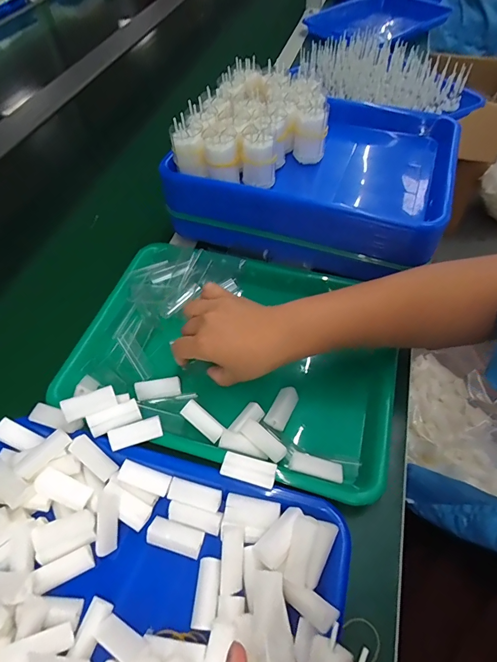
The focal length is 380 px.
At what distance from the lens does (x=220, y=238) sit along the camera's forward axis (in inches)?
19.14

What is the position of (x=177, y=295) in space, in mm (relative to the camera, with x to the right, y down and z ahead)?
(-83, -41, 444)

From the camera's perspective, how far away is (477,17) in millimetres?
1328

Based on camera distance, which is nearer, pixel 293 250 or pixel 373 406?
pixel 373 406

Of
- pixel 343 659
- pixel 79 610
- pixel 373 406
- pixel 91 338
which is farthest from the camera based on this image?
pixel 91 338

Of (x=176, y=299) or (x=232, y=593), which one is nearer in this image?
(x=232, y=593)

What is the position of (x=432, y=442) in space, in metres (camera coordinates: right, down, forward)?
(0.369, 0.224, 0.757)

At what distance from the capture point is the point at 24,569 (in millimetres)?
297

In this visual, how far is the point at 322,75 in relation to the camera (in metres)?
0.737

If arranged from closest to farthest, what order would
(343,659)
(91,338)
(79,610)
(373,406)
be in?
(343,659) → (79,610) → (373,406) → (91,338)

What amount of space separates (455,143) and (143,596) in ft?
1.859

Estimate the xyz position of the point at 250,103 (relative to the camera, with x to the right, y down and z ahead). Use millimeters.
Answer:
(3, -274, 455)

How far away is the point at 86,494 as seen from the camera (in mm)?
325

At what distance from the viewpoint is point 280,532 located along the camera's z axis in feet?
0.974

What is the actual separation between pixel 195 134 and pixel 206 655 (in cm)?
47.8

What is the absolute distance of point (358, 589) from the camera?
0.304m

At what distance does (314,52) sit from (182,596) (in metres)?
0.906

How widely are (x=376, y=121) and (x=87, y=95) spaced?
3.961 feet

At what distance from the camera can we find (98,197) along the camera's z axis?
1.391 metres

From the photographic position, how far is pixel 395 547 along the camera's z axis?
0.317 meters

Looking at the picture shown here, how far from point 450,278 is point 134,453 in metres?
0.311

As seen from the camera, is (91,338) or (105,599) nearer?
(105,599)

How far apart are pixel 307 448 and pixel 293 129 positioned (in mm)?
378
